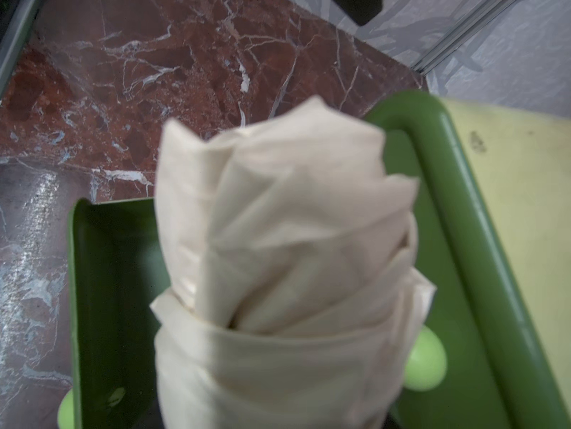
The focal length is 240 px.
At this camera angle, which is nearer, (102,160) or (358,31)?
(102,160)

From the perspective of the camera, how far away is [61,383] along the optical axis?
17.2cm

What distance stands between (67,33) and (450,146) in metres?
0.376

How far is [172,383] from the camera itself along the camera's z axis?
0.059 m

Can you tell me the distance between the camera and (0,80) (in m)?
0.205

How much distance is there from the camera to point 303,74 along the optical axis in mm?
417

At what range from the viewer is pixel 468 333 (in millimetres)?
92

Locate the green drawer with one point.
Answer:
[108, 281]

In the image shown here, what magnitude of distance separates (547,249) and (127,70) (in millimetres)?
370

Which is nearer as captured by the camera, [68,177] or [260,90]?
[68,177]

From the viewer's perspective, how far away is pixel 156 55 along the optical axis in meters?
0.292

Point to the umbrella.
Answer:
(282, 260)

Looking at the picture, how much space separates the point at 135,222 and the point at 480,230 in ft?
0.586

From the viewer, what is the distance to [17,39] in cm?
22.1

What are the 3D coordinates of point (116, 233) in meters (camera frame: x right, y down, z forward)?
(-0.115, 0.012, 0.153)

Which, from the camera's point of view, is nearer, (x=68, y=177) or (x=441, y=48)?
(x=68, y=177)

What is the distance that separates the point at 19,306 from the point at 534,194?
1.068ft

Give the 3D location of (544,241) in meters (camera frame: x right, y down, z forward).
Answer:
(0.093, 0.009, 0.096)

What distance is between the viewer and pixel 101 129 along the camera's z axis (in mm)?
238
